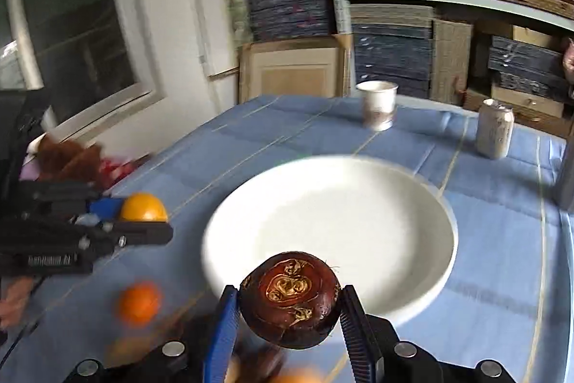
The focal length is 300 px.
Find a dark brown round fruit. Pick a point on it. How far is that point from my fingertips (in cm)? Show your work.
Where the fingertips would meet: pixel (293, 299), depth ≈ 12.9 cm
Dark brown round fruit: pixel (289, 307), depth ≈ 11.1 cm
Forward = object depth - fingertip depth = 11.1 - 12.9 = -1.8 cm
Right of the fingertips ≈ -0.2 cm
Down from the fingertips ≈ -0.2 cm
Straight-line distance = sqrt(forward^2 + right^2 + down^2) = sqrt((-1.8)^2 + (-0.2)^2 + (-0.2)^2) = 1.8 cm
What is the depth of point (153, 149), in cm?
136.3
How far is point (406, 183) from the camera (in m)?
0.341
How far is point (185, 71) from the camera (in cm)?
136.4
